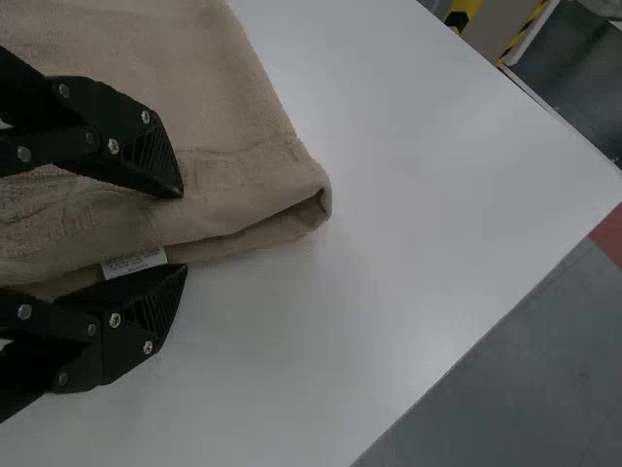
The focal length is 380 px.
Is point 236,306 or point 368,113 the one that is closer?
point 236,306

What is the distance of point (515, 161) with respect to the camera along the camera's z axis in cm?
37.6

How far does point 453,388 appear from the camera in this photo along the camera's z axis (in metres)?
1.216

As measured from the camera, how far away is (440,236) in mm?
278

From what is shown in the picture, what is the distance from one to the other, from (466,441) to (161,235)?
1.249 meters

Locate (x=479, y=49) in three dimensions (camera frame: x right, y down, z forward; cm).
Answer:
(103.4, -115.0, 239.2)

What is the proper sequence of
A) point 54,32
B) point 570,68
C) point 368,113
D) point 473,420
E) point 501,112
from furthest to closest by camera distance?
1. point 570,68
2. point 473,420
3. point 501,112
4. point 368,113
5. point 54,32

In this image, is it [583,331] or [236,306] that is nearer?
[236,306]

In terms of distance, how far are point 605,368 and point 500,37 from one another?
6.610 ft

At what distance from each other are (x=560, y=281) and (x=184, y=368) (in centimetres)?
185.8

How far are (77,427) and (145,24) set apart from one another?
289 millimetres

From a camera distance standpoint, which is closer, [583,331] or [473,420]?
[473,420]

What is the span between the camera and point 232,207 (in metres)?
0.206

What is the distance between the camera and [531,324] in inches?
57.12

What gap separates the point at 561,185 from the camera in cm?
37.8

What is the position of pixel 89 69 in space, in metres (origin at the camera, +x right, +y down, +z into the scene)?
(-0.156, -0.112, 0.263)

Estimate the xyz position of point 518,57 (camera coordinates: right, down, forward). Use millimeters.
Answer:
(1503, -1287, 2810)

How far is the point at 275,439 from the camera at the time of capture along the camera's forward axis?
0.169m

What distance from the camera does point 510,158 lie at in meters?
0.377

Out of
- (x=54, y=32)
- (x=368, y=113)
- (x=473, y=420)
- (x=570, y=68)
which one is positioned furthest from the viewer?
(x=570, y=68)

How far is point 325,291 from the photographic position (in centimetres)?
22.0

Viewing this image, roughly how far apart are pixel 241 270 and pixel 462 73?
1.274 ft

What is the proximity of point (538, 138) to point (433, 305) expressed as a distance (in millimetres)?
294
